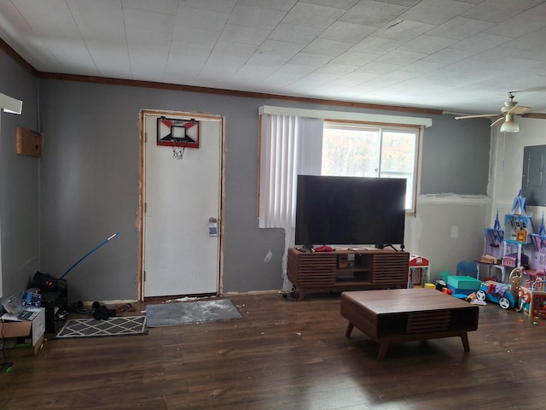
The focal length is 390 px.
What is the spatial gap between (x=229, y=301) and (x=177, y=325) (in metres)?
0.86

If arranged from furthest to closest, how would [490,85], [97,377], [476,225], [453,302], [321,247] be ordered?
[476,225], [321,247], [490,85], [453,302], [97,377]

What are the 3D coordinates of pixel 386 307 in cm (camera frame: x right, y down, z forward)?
(94, 84, 322)

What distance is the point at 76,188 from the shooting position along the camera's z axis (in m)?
4.21

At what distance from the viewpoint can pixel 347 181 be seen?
480 cm

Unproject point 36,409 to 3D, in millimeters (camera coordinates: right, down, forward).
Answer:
(-1425, 1230, 2346)

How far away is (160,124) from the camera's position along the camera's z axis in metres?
4.43

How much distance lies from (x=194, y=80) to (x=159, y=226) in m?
1.69

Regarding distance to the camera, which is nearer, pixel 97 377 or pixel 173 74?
pixel 97 377

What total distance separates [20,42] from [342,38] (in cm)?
254

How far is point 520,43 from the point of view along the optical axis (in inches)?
110

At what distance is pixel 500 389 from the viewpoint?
2752mm

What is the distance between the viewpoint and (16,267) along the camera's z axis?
3.49m

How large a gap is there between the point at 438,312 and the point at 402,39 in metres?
2.16

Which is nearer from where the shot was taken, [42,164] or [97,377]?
[97,377]

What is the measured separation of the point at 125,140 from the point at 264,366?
2840 mm

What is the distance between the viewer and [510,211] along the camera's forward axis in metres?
5.54

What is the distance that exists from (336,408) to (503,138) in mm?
4953

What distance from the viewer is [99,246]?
4.30 m

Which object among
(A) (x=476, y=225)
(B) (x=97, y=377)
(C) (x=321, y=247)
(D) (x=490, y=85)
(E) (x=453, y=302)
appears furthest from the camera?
(A) (x=476, y=225)

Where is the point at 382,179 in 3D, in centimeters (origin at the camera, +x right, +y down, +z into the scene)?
(138, -32, 491)

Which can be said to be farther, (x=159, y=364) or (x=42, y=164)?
(x=42, y=164)

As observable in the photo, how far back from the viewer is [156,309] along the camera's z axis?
4.18 meters
